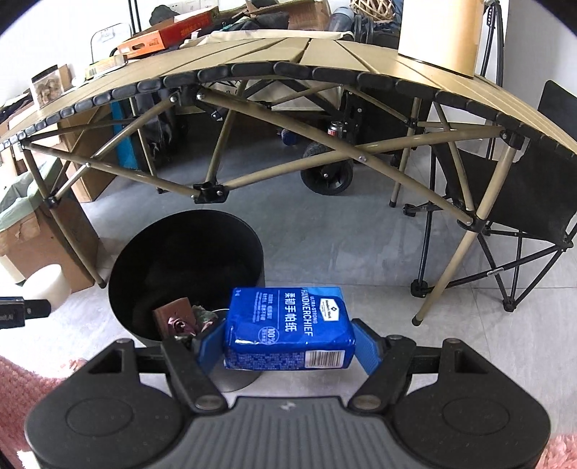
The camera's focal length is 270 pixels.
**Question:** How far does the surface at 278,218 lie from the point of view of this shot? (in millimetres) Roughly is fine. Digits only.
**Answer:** 780

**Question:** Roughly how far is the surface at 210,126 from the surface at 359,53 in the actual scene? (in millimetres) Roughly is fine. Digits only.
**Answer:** 1230

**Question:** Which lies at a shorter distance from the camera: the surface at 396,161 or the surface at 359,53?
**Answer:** surface at 359,53

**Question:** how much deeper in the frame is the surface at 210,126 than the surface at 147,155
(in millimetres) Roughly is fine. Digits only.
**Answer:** 514

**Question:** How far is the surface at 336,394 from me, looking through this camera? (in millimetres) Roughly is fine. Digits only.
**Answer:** 460

